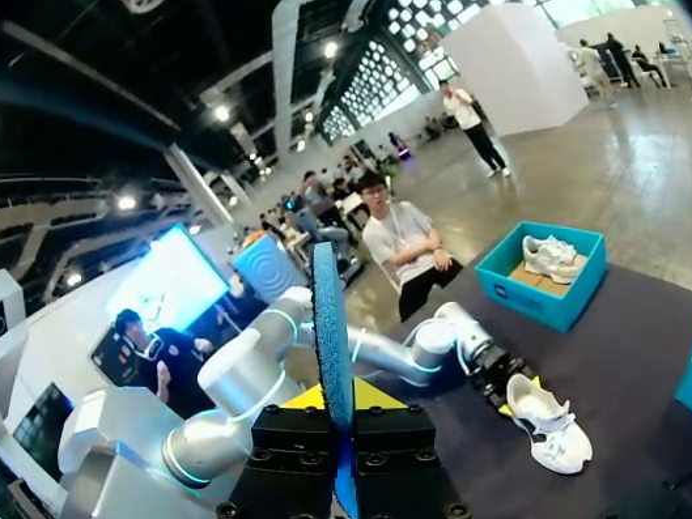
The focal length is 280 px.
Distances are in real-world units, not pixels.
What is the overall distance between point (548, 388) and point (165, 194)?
748.0 cm

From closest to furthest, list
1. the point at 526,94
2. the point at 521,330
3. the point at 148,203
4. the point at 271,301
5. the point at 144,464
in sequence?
the point at 144,464 → the point at 521,330 → the point at 271,301 → the point at 526,94 → the point at 148,203

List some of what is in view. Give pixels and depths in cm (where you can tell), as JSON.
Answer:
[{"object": "shoe", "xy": [552, 420], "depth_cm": 34.3}, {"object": "insole", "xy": [330, 336]}]

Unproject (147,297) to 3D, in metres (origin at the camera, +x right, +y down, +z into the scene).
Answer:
(-1.560, 0.269, 1.737)

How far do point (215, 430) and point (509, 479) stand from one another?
59.7 cm

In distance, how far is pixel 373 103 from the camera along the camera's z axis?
680.2 cm

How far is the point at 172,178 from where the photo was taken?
220.34 inches

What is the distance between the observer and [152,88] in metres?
3.220

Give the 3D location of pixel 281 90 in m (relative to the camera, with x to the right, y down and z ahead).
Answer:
(-1.594, -4.281, 5.880)

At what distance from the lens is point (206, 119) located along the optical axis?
5138 millimetres

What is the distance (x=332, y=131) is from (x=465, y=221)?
518.1 centimetres

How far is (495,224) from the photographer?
2786mm

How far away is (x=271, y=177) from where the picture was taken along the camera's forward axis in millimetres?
7014

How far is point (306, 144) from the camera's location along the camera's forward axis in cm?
703.1

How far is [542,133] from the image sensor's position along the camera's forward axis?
4112mm

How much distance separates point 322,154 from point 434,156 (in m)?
3.002

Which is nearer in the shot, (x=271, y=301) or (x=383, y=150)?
(x=271, y=301)

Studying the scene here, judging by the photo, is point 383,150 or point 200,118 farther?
point 383,150
